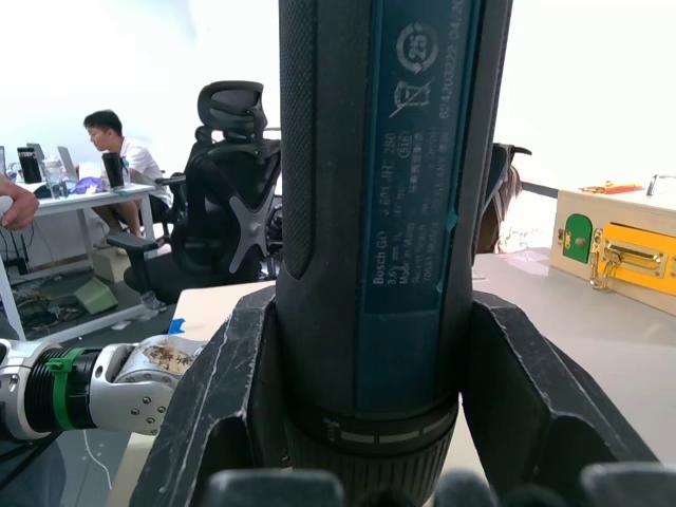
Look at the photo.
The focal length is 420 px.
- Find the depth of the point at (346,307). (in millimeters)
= 67
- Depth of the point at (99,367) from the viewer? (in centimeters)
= 29.0
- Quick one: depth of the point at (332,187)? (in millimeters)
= 62
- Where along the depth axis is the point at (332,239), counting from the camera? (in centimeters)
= 6.4
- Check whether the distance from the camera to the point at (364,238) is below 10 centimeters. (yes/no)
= yes
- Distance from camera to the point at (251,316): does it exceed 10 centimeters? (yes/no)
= no
